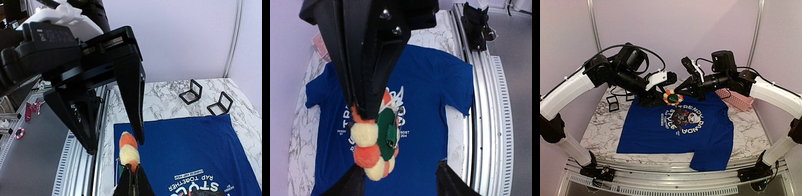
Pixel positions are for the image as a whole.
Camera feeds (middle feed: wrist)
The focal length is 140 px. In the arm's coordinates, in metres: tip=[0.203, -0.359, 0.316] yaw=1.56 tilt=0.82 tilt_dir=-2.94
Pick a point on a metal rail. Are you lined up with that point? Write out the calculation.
Metal rail: pixel (491, 123)
Where the gripper would land if it went straight down: (423, 151)
Gap right in the image ≈ 0.209 m
Gap up in the image ≈ 0.065 m
Image right, in the arm's axes = (cos(yaw), sin(yaw)) = (cos(1.56), sin(1.56)) = (0.011, 1.000)
Image up, in the arm's axes = (-sin(yaw), cos(yaw)) = (-1.000, 0.011)
Move = gap right × image right + gap up × image up = 0.209 × (0.011, 1.000) + 0.065 × (-1.000, 0.011) = (-0.063, 0.210) m
Target = tip + move = (0.203, -0.359) + (-0.063, 0.210) = (0.140, -0.149) m
Length of the move = √((-0.063)² + 0.210²) = 0.219 m
Lined up (within 0.02 m)? 0.219 ≥ 0.02, so no
